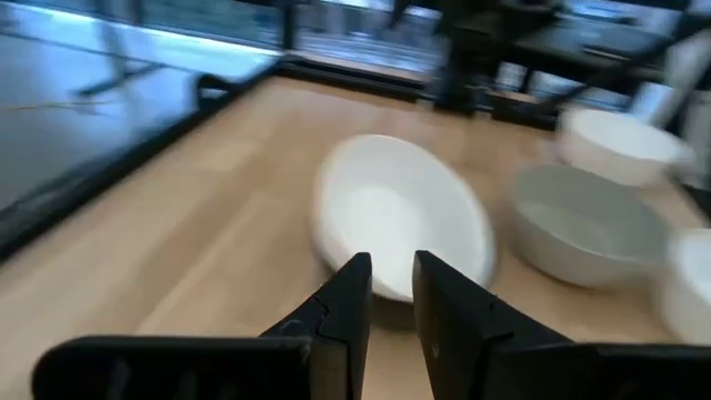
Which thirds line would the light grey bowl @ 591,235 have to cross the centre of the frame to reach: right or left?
Left
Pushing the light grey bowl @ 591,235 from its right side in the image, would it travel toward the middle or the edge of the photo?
The middle
